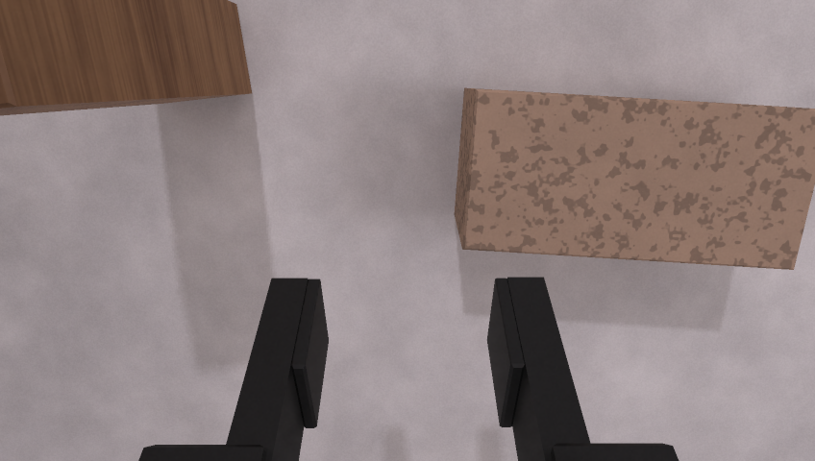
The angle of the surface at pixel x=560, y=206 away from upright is 90°.
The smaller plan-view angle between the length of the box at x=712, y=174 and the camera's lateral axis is 3°.
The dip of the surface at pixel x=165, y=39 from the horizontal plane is 90°.
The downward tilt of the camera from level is 75°.
